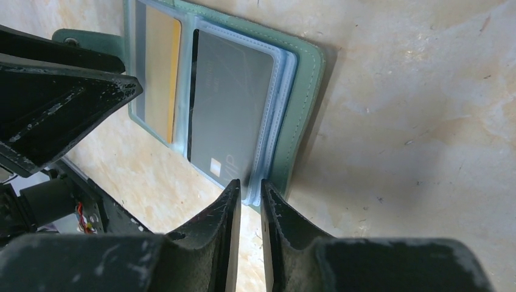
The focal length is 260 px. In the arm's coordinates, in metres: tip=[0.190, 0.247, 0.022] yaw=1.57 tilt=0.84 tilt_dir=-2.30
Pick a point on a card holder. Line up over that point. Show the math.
Card holder: at (163, 22)
Spot straight below the gripper: (252, 183)
Error right in the picture: about -0.068 m
Error up in the picture: about 0.086 m
Picture right, in the arm's axes = (cos(yaw), sin(yaw)) = (cos(1.57), sin(1.57)) = (0.001, 1.000)
Picture up, in the arm's axes = (-sin(yaw), cos(yaw)) = (-1.000, 0.001)
Move = error right * picture right + error up * picture up = -0.068 * (0.001, 1.000) + 0.086 * (-1.000, 0.001) = (-0.086, -0.068) m
Target = tip + move = (0.190, 0.247) + (-0.086, -0.068) = (0.104, 0.179) m
Length of the move = sqrt((-0.086)^2 + (-0.068)^2) = 0.110 m
Lined up already (within 0.02 m)? 0.110 >= 0.02, so no
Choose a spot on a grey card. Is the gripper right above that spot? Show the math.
Grey card: at (235, 67)
Spot straight below the gripper: (252, 183)
Error right in the picture: about -0.010 m
Error up in the picture: about 0.063 m
Picture right, in the arm's axes = (cos(yaw), sin(yaw)) = (cos(1.57), sin(1.57)) = (0.001, 1.000)
Picture up, in the arm's axes = (-sin(yaw), cos(yaw)) = (-1.000, 0.001)
Move = error right * picture right + error up * picture up = -0.010 * (0.001, 1.000) + 0.063 * (-1.000, 0.001) = (-0.063, -0.010) m
Target = tip + move = (0.190, 0.247) + (-0.063, -0.010) = (0.127, 0.237) m
Length of the move = sqrt((-0.063)^2 + (-0.010)^2) = 0.064 m
Lined up (within 0.02 m)? 0.064 >= 0.02, so no
